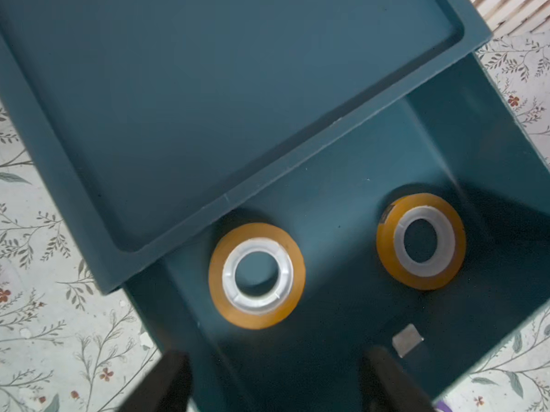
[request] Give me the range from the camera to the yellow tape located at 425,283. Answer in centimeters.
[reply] 19.0 cm or so.
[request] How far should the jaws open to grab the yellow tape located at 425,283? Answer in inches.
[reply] It measures about 2.3 in.
